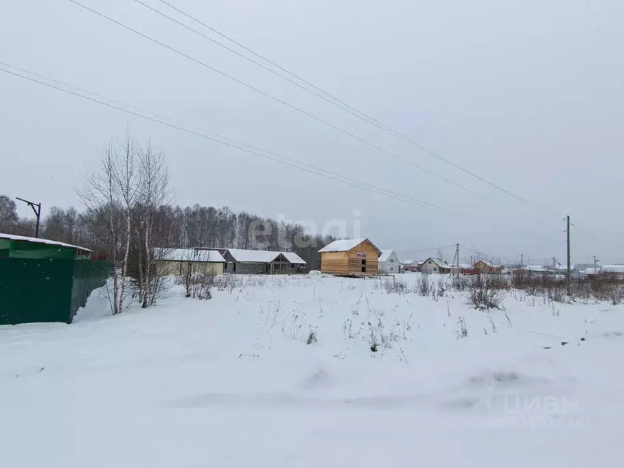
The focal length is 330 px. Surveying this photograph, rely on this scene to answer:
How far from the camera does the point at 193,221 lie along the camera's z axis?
13.1 meters

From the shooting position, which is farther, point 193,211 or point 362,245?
point 193,211

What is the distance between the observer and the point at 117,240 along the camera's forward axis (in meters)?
9.60

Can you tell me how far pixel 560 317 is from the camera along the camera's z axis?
10.2 meters

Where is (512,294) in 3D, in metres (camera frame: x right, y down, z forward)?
(8.55, 2.57, 14.15)

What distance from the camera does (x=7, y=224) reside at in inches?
1558

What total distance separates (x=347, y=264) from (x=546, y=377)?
3003cm

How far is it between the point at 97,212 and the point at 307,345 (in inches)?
305

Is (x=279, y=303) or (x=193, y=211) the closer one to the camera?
(x=279, y=303)

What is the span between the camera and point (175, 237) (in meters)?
11.4

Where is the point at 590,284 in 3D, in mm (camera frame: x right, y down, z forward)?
(17518, 3187, 21001)

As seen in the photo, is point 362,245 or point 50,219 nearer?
point 362,245

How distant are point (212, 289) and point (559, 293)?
630 inches

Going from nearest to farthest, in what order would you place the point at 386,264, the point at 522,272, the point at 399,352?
1. the point at 399,352
2. the point at 522,272
3. the point at 386,264

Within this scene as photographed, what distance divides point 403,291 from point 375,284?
6041mm

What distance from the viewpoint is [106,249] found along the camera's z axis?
10.6 meters

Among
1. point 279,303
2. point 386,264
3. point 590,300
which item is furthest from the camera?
point 386,264

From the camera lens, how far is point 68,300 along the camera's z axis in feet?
24.4

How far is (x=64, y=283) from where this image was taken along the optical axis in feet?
24.3

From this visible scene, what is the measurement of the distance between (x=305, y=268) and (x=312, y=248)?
37.6ft

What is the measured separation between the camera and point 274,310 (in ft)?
31.8

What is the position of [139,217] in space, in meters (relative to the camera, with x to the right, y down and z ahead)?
(-5.34, -0.52, 9.99)

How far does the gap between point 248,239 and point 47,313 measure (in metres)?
62.5
